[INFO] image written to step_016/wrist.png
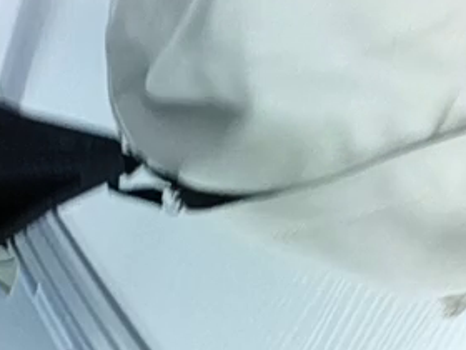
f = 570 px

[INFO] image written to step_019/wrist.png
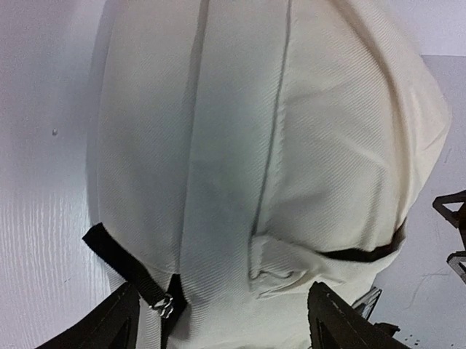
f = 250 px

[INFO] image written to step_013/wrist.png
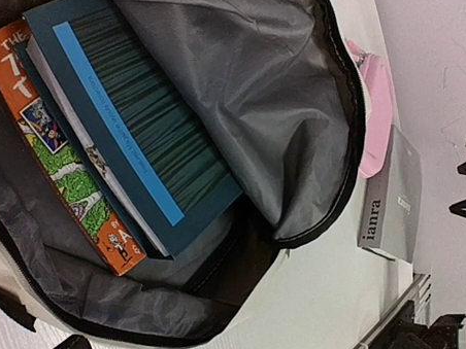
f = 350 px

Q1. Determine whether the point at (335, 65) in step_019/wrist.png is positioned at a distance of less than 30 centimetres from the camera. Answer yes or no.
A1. Yes.

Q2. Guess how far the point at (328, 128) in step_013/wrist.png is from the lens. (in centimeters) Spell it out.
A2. Twenty-six centimetres.

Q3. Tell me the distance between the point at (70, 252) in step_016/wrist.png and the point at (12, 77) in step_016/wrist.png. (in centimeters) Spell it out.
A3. Twenty-six centimetres.

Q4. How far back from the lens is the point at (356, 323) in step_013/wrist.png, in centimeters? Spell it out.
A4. Fifty-four centimetres.

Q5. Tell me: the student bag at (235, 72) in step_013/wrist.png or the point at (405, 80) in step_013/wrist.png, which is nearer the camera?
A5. The student bag at (235, 72) in step_013/wrist.png.

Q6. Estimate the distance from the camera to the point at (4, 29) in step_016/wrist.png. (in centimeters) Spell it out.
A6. Sixty-seven centimetres.

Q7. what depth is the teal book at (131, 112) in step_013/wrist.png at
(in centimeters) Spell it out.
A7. Twenty centimetres.

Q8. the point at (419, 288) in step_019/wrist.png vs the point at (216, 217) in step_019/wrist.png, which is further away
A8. The point at (419, 288) in step_019/wrist.png.

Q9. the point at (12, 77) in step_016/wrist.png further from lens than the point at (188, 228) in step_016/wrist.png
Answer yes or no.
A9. Yes.

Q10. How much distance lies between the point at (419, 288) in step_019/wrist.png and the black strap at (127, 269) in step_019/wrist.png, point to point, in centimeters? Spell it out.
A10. Seventy-nine centimetres.

